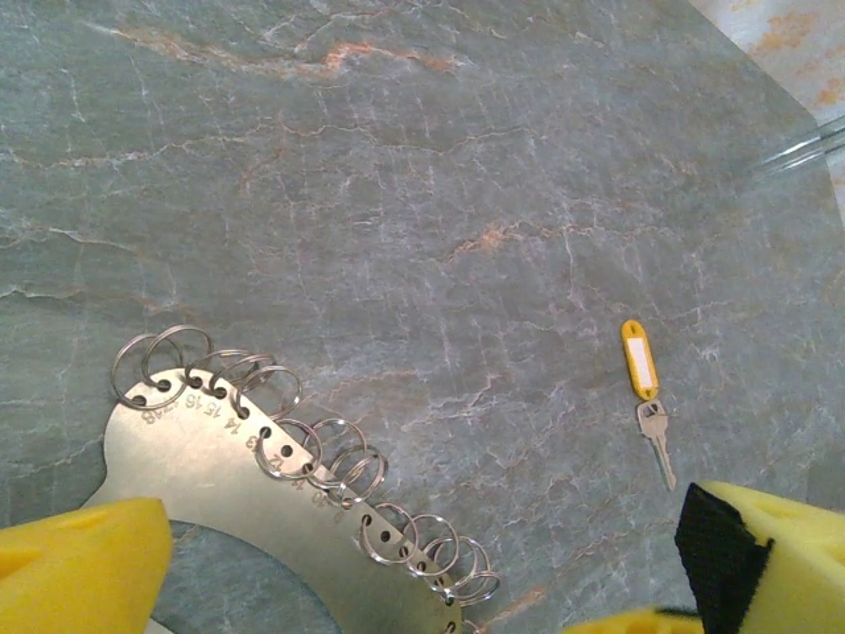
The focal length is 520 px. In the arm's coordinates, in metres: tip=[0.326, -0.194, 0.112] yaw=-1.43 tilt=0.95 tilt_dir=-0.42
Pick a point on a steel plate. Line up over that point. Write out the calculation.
Steel plate: pixel (225, 473)
Spot straight below the gripper: (248, 500)
Gap right in the image ~ -0.008 m
Gap up in the image ~ 0.009 m
Image right, in the arm's axes = (cos(yaw), sin(yaw)) = (cos(-1.43), sin(-1.43)) = (0.140, -0.990)
Image up, in the arm's axes = (-sin(yaw), cos(yaw)) = (0.990, 0.140)
Move = gap right * image right + gap up * image up = -0.008 * (0.140, -0.990) + 0.009 * (0.990, 0.140) = (0.008, 0.009) m
Goal = tip + move = (0.326, -0.194) + (0.008, 0.009) = (0.334, -0.185) m
Length of the move = sqrt(0.008**2 + 0.009**2) = 0.012 m
Lined up before moving (within 0.02 m)? 0.012 < 0.02, so yes
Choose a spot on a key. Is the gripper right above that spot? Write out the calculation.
Key: pixel (655, 436)
Spot straight below the gripper: (248, 500)
Gap right in the image ~ 0.234 m
Gap up in the image ~ 0.029 m
Image right, in the arm's axes = (cos(yaw), sin(yaw)) = (cos(-1.43), sin(-1.43)) = (0.140, -0.990)
Image up, in the arm's axes = (-sin(yaw), cos(yaw)) = (0.990, 0.140)
Move = gap right * image right + gap up * image up = 0.234 * (0.140, -0.990) + 0.029 * (0.990, 0.140) = (0.061, -0.228) m
Goal = tip + move = (0.326, -0.194) + (0.061, -0.228) = (0.387, -0.422) m
Length of the move = sqrt(0.061**2 + (-0.228)**2) = 0.236 m
Lined up (within 0.02 m)? 0.236 >= 0.02, so no
